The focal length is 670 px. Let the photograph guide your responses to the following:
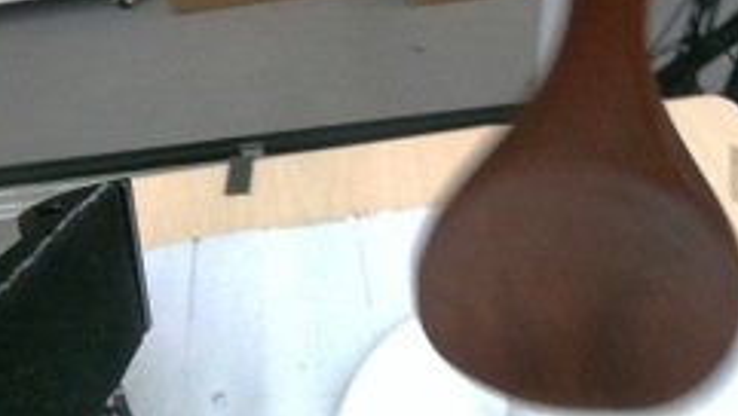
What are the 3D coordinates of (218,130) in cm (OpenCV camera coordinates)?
(-35.4, -18.6, 158.3)

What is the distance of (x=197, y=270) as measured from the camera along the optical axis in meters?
0.494

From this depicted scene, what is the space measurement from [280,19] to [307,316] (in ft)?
5.119

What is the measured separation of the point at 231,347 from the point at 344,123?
114.0 cm

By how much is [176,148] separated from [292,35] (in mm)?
507

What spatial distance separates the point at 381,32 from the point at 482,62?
30.2cm

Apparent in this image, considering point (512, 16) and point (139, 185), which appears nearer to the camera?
point (139, 185)

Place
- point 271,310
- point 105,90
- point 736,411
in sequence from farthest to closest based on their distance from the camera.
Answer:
point 105,90, point 271,310, point 736,411

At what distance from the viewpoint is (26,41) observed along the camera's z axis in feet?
6.334

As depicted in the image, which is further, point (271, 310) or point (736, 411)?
point (271, 310)

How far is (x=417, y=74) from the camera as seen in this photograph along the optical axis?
1660 millimetres

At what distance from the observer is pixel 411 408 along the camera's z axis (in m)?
0.398

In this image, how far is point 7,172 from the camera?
1.493 meters

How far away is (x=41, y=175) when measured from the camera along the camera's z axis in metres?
1.488

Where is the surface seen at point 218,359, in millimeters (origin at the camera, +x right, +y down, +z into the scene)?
(-98, 99, 444)

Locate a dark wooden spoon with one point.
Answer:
(598, 255)

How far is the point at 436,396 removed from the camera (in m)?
0.402

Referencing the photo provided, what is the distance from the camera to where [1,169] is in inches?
58.94
